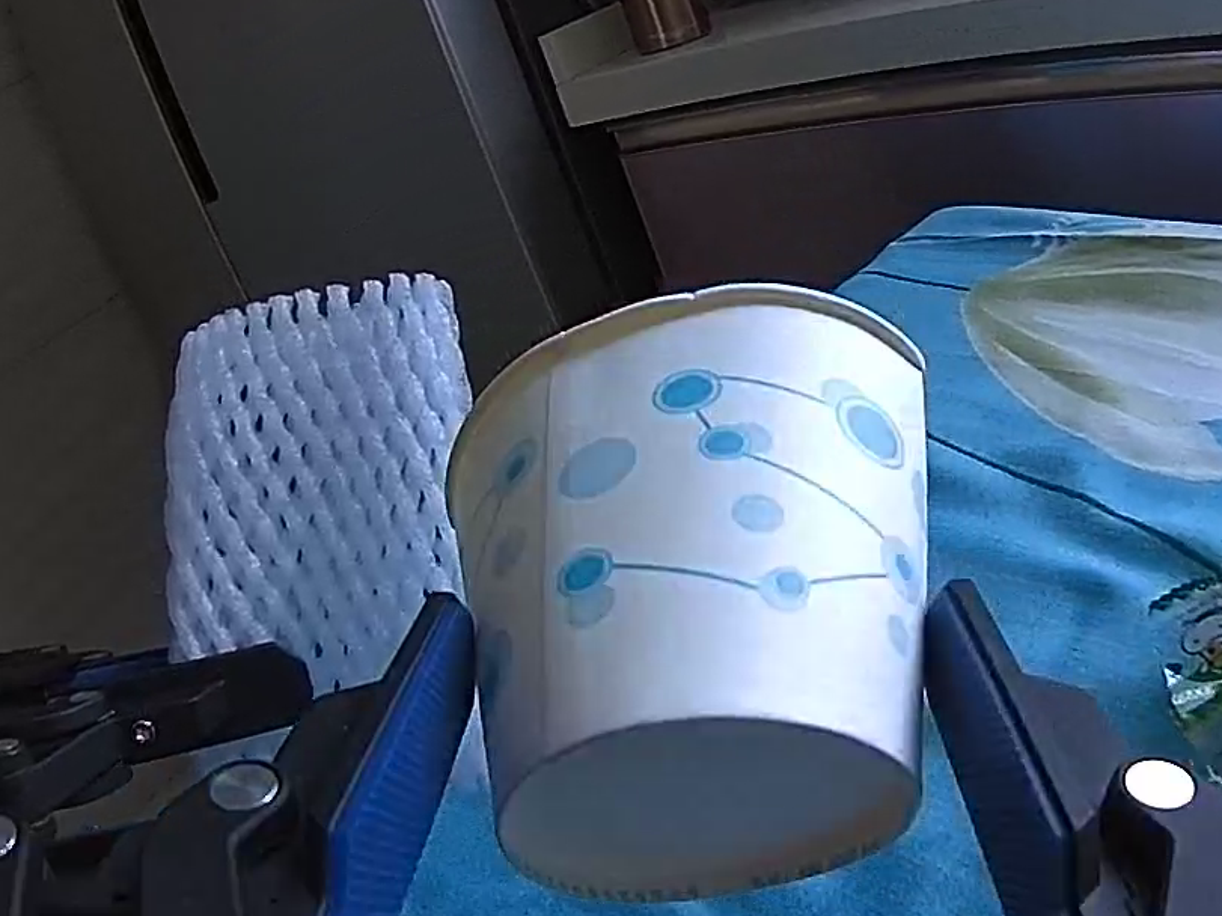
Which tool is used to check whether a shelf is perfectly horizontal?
A spirit level
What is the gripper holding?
A white paper cup
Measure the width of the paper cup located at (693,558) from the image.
Roughly 5.9 centimetres.
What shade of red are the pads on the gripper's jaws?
They're blue, not red
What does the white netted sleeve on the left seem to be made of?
Plastic foam
